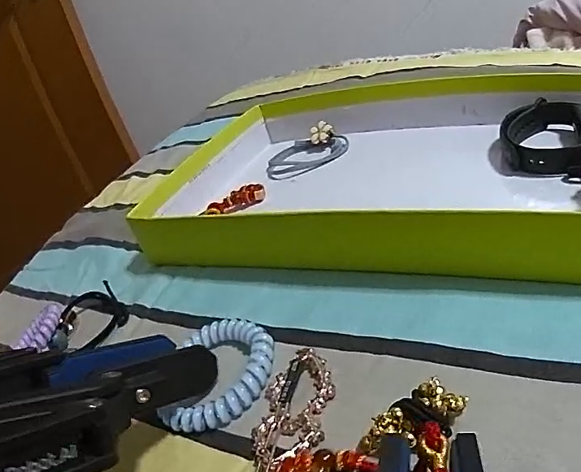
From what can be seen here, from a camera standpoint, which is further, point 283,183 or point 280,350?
point 283,183

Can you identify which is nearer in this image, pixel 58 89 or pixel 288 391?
pixel 288 391

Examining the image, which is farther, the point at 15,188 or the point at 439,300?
the point at 15,188

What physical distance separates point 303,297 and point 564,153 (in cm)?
14.2

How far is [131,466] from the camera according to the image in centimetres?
17.5

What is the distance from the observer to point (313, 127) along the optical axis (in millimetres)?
338

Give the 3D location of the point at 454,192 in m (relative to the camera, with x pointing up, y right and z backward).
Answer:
(0.023, 0.080, -0.238)

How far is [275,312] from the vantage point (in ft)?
0.707

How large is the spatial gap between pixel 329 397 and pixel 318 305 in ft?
0.165

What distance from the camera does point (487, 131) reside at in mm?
285

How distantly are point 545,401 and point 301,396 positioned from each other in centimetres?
8.5

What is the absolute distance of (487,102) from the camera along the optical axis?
0.288 metres

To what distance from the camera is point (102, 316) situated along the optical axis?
275 millimetres

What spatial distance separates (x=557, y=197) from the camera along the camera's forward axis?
20.6 centimetres

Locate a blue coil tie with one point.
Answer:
(229, 377)

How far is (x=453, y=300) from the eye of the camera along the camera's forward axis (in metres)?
0.181

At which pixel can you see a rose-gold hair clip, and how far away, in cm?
(294, 413), 16.7 cm

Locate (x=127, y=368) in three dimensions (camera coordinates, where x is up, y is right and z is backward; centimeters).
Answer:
(-4.3, -5.8, -16.4)

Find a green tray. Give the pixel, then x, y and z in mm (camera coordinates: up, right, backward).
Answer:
[412,251], at (-6, 47, -191)

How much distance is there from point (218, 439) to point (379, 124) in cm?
23.7
